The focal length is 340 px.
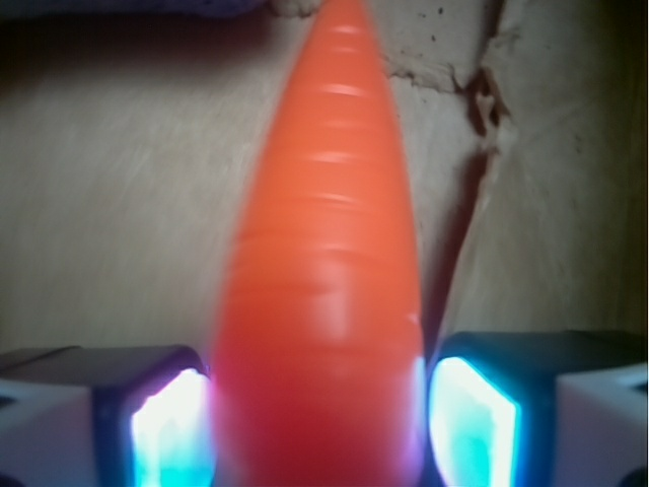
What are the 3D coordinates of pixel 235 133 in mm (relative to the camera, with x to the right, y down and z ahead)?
(-14, -23, 66)

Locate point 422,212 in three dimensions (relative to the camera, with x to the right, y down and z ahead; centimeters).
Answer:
(2.5, -0.8, 7.3)

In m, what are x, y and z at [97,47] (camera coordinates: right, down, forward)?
(-0.042, -0.040, 0.063)

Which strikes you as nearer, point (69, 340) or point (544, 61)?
point (69, 340)

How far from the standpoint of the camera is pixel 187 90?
65 millimetres

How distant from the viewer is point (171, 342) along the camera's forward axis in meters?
0.062

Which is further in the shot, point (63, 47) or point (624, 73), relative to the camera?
point (624, 73)

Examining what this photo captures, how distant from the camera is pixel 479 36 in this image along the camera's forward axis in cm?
7.8

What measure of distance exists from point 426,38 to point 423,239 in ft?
0.157

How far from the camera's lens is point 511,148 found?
2.98 inches

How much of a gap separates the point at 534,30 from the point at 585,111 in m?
0.025

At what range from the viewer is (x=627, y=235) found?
0.262ft

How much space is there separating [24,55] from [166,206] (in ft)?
0.143

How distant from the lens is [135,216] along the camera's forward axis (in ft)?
0.204

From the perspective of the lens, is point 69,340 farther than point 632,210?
No

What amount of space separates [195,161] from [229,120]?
1.1 cm

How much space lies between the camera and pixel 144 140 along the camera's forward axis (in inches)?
2.48

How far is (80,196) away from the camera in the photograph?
0.198 feet

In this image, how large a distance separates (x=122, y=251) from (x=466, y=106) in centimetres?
8.1

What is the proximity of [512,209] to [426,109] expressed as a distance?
0.030 m

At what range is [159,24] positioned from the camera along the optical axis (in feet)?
0.213
